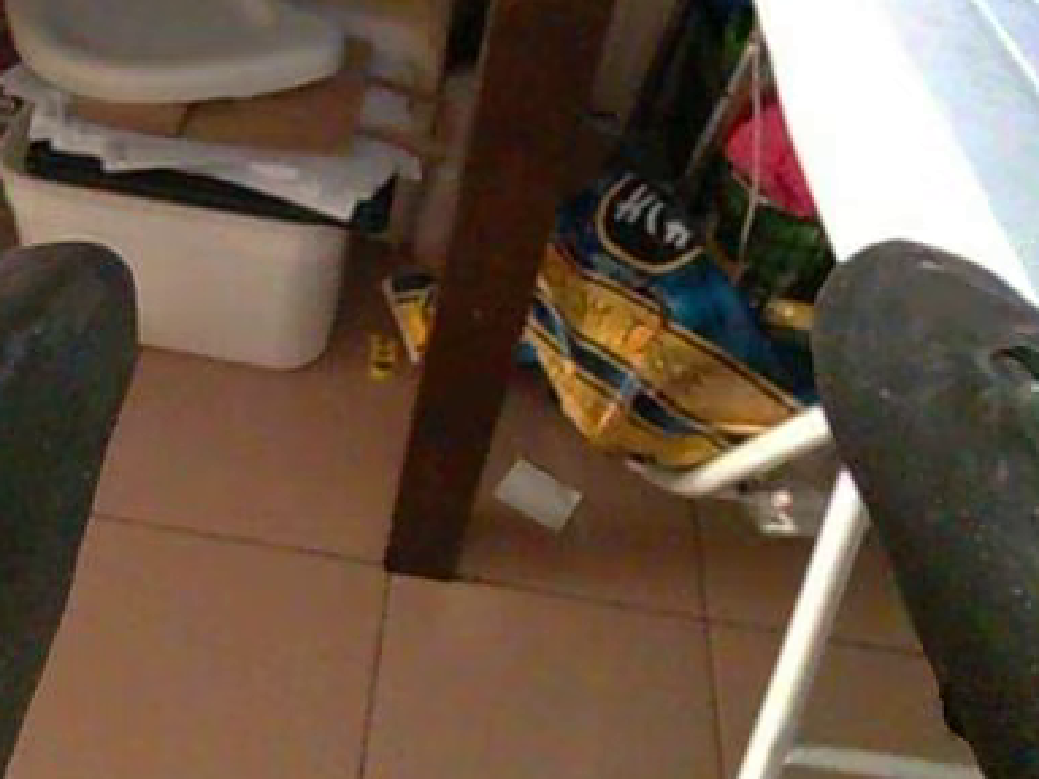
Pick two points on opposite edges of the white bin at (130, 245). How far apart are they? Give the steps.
Actual span ≈ 30.3 cm
Edge pixels: (8, 201), (331, 318)
Apparent span = √((331 − 8)² + (318 − 201)²) = 344 px
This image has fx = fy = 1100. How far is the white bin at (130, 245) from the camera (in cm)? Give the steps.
Distance = focal length × actual span ÷ apparent span = 1100 × 30.3 ÷ 344 = 96.9 cm
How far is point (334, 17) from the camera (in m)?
1.011
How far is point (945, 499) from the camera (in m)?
0.077
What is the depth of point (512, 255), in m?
0.680
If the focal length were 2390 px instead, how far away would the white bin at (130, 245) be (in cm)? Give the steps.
Distance = focal length × actual span ÷ apparent span = 2390 × 30.3 ÷ 344 = 210.5 cm
